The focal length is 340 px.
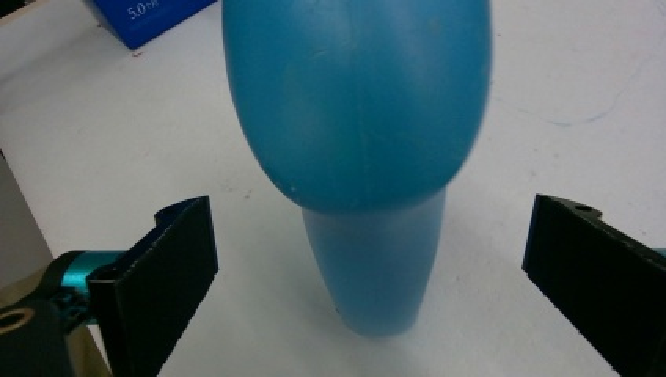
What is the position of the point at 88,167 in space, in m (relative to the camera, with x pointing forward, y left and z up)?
(0.273, 0.196, 0.017)

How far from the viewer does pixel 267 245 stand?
213mm

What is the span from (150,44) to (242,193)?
235 mm

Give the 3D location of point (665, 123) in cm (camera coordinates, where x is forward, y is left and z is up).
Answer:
(22.1, -21.7, 4.2)

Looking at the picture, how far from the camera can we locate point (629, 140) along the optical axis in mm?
218

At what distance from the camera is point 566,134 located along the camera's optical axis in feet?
0.74

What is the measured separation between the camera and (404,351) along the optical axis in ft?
0.56

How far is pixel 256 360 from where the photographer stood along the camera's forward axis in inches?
7.01

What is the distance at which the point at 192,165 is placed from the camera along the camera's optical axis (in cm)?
25.7

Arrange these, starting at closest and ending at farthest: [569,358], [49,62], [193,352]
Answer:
1. [569,358]
2. [193,352]
3. [49,62]

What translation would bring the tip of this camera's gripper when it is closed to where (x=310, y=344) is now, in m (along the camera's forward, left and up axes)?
(0.067, 0.021, -0.076)

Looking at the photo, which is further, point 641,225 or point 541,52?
point 541,52

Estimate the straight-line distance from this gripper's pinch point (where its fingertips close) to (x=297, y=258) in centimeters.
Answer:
10.4

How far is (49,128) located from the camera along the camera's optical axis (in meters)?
0.31

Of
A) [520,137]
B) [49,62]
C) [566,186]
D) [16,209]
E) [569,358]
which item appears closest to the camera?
[569,358]

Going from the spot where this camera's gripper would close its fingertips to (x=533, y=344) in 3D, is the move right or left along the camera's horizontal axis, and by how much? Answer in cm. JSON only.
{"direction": "right", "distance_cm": 8.9}

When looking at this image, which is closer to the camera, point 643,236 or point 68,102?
point 643,236

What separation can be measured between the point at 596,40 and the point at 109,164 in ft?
1.31

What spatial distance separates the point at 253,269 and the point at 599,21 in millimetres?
336

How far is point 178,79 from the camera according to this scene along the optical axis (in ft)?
1.04

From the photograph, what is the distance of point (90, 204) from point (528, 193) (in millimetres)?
302

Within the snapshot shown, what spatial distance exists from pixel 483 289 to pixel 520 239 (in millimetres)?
38

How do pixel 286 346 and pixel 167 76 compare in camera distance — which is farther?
pixel 167 76

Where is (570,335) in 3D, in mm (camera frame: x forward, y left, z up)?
(165, -116, -72)

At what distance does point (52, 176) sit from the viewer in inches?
10.74

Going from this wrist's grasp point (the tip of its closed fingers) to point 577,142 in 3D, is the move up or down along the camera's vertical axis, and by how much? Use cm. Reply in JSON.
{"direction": "up", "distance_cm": 3.7}

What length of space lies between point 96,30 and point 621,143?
51.2 centimetres
